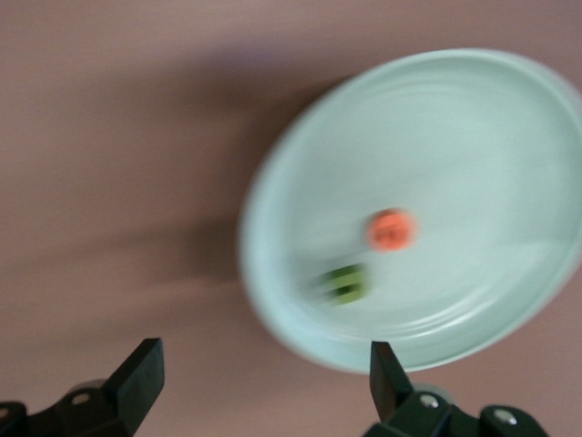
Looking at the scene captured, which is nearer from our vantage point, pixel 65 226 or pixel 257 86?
pixel 257 86

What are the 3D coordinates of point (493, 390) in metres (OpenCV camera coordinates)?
(0.170, 0.144, 0.296)

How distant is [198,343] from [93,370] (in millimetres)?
80

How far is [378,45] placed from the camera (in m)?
0.174

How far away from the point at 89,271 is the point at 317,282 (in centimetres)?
14.1

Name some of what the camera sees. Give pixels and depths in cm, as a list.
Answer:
- green plate [473,118]: 18.7 cm

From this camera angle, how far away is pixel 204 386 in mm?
266

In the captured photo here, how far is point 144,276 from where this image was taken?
0.220 m

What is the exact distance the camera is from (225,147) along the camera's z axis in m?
0.189

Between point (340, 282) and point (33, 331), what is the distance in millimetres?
206

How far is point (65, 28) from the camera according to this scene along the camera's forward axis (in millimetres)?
160

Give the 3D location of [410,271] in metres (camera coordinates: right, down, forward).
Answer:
(0.076, 0.034, 0.228)

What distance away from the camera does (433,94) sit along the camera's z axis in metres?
0.178

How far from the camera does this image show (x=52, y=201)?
0.194 meters

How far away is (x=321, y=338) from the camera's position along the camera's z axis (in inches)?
9.00

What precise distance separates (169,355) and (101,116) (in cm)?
16.6

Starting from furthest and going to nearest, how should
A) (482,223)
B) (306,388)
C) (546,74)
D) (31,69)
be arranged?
(306,388)
(482,223)
(546,74)
(31,69)

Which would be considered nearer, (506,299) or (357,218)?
(357,218)
